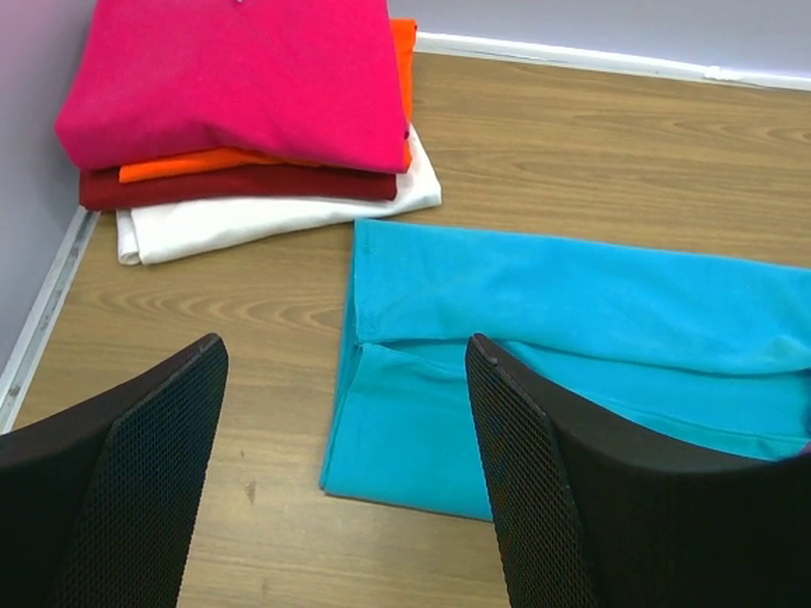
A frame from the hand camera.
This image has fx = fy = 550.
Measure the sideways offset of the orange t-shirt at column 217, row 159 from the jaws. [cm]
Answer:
left by 10.4
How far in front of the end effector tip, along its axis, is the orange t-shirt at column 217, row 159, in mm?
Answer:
249
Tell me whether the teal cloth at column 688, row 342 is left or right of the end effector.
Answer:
right
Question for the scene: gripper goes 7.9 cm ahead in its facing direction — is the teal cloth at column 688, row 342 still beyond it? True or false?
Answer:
true
